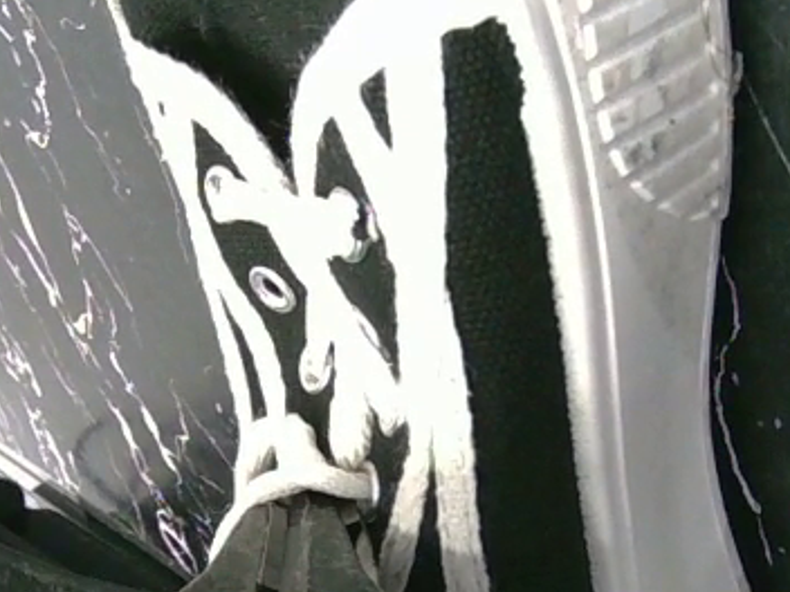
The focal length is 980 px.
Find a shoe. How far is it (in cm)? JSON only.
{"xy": [427, 28], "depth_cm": 9.4}
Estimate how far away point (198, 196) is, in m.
0.15
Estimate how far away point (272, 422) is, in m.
0.15
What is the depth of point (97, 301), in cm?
34.4
